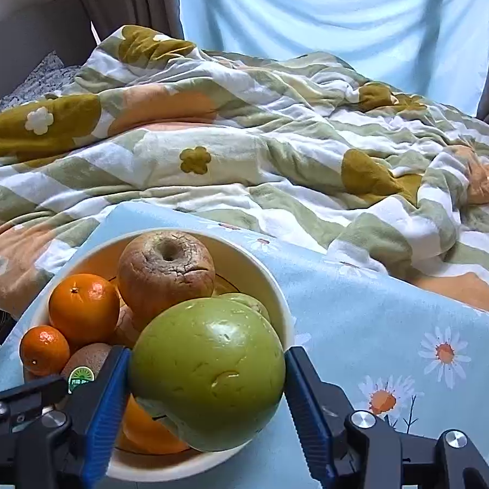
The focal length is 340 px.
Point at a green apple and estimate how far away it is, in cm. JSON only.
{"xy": [205, 369], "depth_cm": 9.5}
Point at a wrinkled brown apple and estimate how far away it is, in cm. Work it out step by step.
Position in the image: (166, 268)
Opposite edges: (119, 292), (207, 250)
Span in pixels = √((207 − 119)² + (292 − 250)²) = 98 px
Physical span ≈ 6.8 cm
Distance from the camera = focal length × physical span ÷ span in pixels = 340 × 6.8 ÷ 98 = 23.6 cm
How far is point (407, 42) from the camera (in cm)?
87.7
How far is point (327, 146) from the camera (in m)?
0.613
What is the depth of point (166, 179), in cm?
66.4
